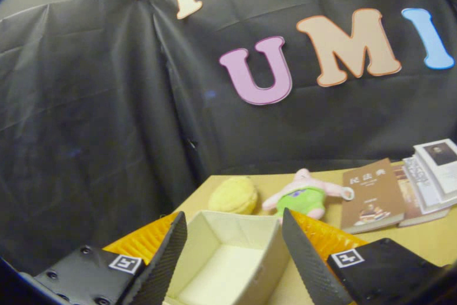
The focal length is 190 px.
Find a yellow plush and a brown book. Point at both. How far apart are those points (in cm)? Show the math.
Yellow plush: at (234, 195), depth ≈ 55.2 cm
Brown book: at (373, 195), depth ≈ 38.7 cm
Difference across the image ≈ 36.3 cm
Depth difference = 55.2 - 38.7 = 16.5 cm
Distance = √(difference across the image² + depth difference²) = √(36.3² + 16.5²) = 39.9 cm
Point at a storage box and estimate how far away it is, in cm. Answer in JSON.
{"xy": [224, 267], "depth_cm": 36.3}
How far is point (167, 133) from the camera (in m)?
0.92
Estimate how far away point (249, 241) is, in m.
0.38
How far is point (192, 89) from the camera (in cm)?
96.3
